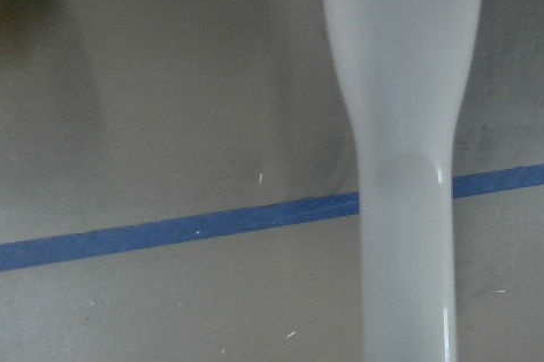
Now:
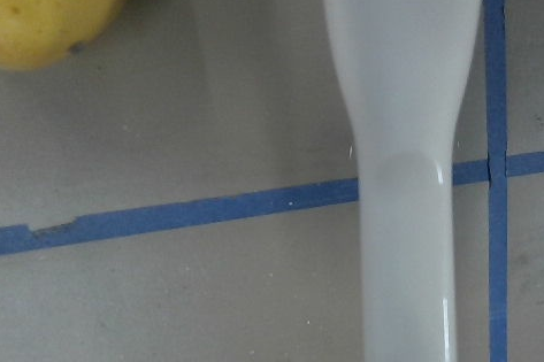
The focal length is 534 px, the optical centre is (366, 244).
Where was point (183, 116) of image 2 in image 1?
[76, 145]
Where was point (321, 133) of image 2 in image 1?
[227, 161]
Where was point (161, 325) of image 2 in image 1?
[63, 357]
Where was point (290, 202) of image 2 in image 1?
[197, 231]
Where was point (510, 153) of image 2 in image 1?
hidden
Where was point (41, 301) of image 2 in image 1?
out of view
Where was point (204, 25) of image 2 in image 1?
[94, 52]
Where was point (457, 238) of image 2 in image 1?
hidden
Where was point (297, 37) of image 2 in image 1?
[197, 62]
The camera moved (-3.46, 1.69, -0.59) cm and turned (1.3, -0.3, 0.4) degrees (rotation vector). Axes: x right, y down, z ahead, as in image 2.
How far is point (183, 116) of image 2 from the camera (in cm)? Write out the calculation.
In image 1: (76, 145)
Lens distortion: small
Without the rotation = (76, 145) rotated by (-1.3, 0.3, -0.4) degrees = (80, 160)
Shift in x = 80 - 183 = -103 px
Pixels from centre = 80 - 366 = -286 px
Depth = (focal length × move right - pixels from centre × move ahead) / shift = (534 × (-3.46) - (-286) × (-0.59)) / (-103) = (-1847.64 - 168.74) / (-103) = -2016.38 / (-103) = 19.6 cm
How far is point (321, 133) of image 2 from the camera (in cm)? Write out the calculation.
In image 1: (227, 161)
Lens distortion: small
Without the rotation = (227, 161) rotated by (-1.3, 0.3, -0.4) degrees = (230, 174)
Shift in x = 230 - 321 = -91 px
Pixels from centre = 230 - 366 = -136 px
Depth = (focal length × move right - pixels from centre × move ahead) / shift = (534 × (-3.46) - (-136) × (-0.59)) / (-91) = (-1847.64 - 80.24) / (-91) = -1927.88 / (-91) = 21.2 cm
